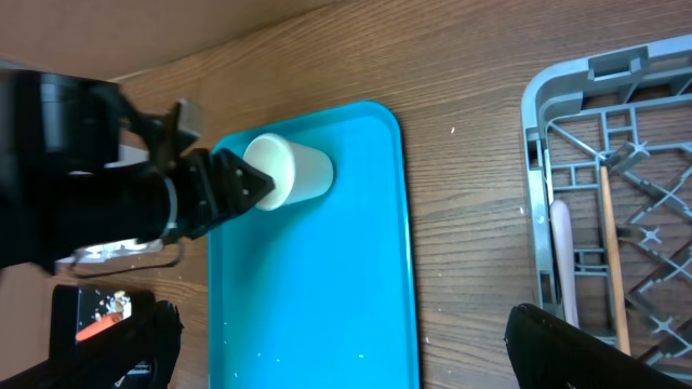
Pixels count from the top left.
What's the depth of the spot at pixel x=235, y=175 in this frame? -> Approximately 32.5 centimeters
Depth difference? the spot at pixel x=347, y=287 vs. the spot at pixel x=64, y=218. -> Approximately 16.9 centimeters
What's the range from the camera to the spot at pixel x=293, y=109? -> Approximately 46.7 centimeters
depth check: the spot at pixel x=659, y=92 vs the spot at pixel x=289, y=18, which is farther -> The spot at pixel x=289, y=18
How far does the camera sit from the spot at pixel x=320, y=242? -> Approximately 42.5 centimeters
Distance, the spot at pixel x=320, y=242 to the spot at pixel x=235, y=175? -> Approximately 14.5 centimeters
